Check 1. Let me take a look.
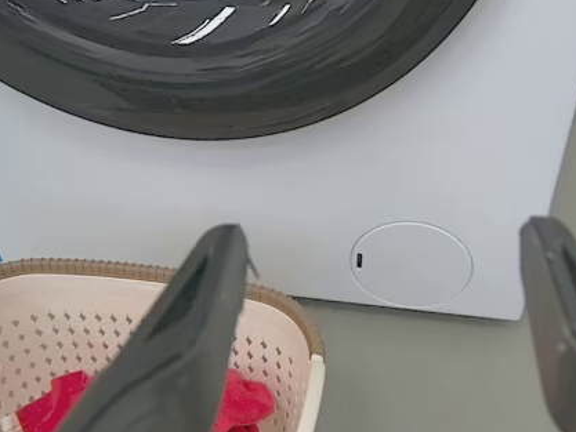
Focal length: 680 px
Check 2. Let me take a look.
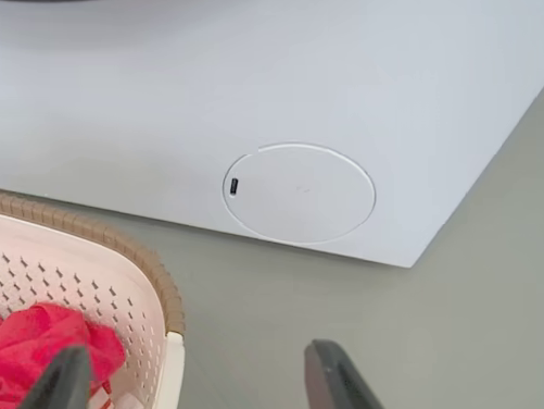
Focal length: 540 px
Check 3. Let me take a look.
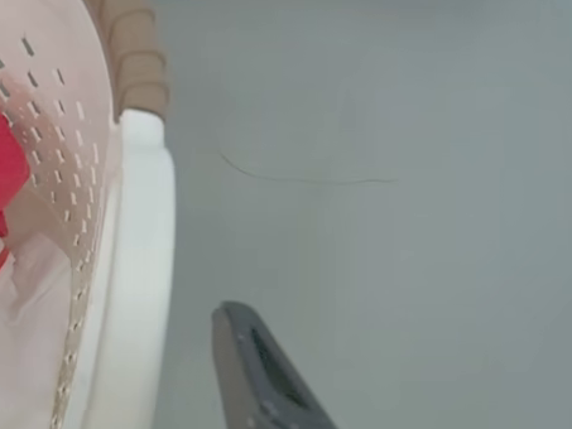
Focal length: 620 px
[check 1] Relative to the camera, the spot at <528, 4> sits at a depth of 454 mm.
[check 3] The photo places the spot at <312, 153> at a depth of 296 mm.
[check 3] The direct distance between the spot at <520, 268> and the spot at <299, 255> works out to 92 mm.
